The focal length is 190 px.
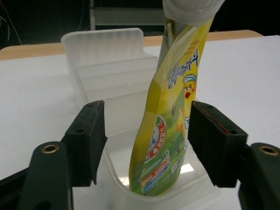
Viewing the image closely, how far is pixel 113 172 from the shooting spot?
11.5 cm

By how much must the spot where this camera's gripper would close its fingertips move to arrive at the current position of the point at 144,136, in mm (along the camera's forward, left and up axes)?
(-18, 1, -8)

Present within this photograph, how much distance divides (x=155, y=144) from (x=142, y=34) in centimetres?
19.7

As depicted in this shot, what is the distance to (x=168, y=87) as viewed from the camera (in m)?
0.15

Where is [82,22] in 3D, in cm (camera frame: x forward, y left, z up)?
(165.0, 50.9, 73.2)

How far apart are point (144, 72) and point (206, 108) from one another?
0.20 metres

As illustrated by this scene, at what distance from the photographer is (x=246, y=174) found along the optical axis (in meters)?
0.07

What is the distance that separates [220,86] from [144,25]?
5.115 ft

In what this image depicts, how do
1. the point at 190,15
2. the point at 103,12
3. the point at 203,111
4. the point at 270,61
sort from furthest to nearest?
1. the point at 103,12
2. the point at 270,61
3. the point at 203,111
4. the point at 190,15

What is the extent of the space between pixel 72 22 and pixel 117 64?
1616 mm

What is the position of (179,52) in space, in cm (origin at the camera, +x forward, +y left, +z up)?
(8.2, -1.7, 2.2)

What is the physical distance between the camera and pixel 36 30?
1.55 metres

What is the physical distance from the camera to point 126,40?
0.29 m

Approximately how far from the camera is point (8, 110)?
10.10 inches

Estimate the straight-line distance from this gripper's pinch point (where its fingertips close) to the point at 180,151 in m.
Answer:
0.09

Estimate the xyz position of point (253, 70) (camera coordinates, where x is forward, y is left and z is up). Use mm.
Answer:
(434, -251, 77)

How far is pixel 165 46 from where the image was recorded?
0.08 metres

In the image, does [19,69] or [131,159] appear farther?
[19,69]

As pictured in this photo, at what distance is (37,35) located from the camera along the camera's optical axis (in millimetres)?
1582

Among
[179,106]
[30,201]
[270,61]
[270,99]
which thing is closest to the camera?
[30,201]

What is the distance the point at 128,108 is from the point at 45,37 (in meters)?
1.63

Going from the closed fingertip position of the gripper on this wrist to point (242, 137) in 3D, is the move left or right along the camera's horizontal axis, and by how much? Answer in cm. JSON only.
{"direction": "right", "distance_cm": 3.4}

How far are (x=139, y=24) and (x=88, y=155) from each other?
1.81m

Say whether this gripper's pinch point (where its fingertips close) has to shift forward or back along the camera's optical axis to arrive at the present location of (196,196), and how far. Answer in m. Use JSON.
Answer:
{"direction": "forward", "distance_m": 0.059}

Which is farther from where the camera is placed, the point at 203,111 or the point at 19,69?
the point at 19,69

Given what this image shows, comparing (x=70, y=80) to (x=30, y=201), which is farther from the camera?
(x=70, y=80)

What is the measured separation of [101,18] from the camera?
61.16 inches
